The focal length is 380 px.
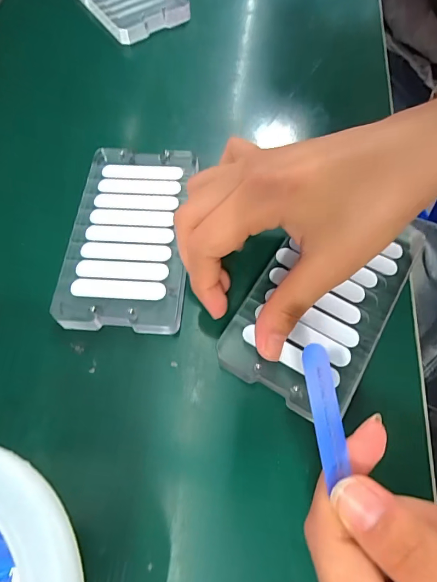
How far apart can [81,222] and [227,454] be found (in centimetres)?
15.5

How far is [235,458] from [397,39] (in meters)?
0.585

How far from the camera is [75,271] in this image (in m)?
0.213

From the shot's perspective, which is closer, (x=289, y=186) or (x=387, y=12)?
(x=289, y=186)

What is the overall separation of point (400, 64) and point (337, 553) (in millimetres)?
612

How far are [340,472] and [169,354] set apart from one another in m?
0.107

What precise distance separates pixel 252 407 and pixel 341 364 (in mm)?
49

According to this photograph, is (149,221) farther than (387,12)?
No

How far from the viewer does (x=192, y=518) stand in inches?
6.63

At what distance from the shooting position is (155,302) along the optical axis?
0.671ft

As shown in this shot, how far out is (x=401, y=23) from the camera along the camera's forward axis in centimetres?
49.2

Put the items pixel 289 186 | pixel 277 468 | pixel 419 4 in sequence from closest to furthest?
pixel 289 186 → pixel 277 468 → pixel 419 4

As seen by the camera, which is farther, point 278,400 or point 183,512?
point 278,400

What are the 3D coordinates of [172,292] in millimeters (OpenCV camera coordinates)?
(-25, 1, 206)

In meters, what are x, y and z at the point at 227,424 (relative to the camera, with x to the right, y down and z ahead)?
(0.004, 0.066, 0.187)

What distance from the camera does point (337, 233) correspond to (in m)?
0.163

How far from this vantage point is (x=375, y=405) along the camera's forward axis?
0.191 metres

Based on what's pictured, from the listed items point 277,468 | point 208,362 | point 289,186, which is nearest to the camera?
point 289,186

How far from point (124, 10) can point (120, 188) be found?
0.199 meters

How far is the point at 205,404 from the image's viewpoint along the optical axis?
19.1cm

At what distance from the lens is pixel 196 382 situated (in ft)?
0.643

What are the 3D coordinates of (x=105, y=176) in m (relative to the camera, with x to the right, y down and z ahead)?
(-0.072, -0.073, 0.243)
